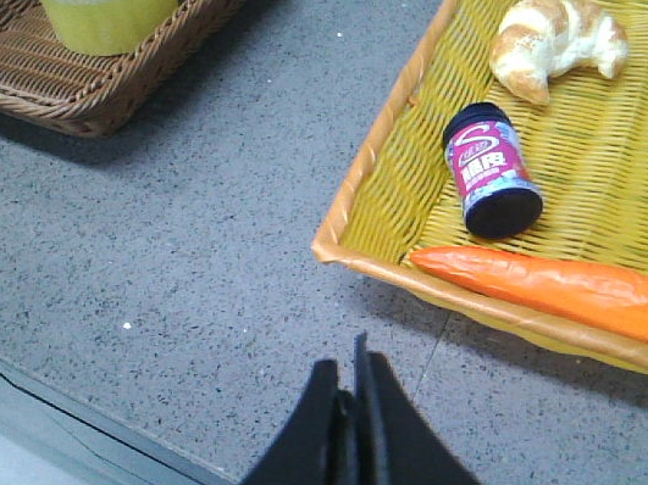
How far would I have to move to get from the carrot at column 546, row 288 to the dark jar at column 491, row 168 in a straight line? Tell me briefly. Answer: Around 7.9 centimeters.
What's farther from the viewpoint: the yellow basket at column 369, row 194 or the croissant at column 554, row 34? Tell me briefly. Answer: The croissant, it's more distant.
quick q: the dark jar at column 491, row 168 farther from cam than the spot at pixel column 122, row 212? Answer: no
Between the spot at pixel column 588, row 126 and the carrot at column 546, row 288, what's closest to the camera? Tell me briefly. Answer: Should be the carrot at column 546, row 288.
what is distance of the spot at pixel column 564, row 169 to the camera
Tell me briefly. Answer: 41.6 centimeters.
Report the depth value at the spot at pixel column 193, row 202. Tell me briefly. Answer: Its depth is about 43.2 centimeters.
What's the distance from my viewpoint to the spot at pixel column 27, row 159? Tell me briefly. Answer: It's roughly 47.1 centimeters from the lens.
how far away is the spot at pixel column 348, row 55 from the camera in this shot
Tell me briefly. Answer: Depth: 52.1 centimeters.
